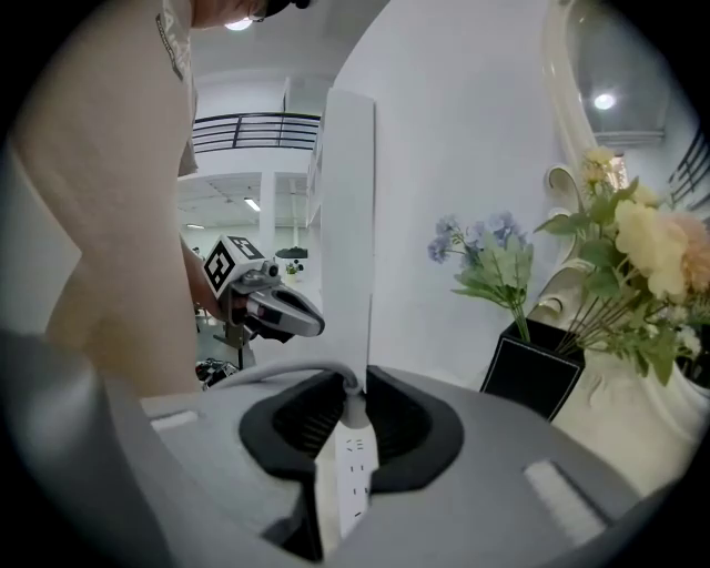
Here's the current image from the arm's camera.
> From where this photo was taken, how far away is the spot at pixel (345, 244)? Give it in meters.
It's 0.766 meters away.
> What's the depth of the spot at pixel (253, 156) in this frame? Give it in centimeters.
About 224.8 centimeters.
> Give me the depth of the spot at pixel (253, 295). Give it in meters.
0.196 meters.
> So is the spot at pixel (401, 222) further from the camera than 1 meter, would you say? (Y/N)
N
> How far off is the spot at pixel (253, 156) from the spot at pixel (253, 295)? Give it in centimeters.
Roughly 342.1 centimeters in a straight line.
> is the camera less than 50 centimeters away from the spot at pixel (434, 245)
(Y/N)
Y
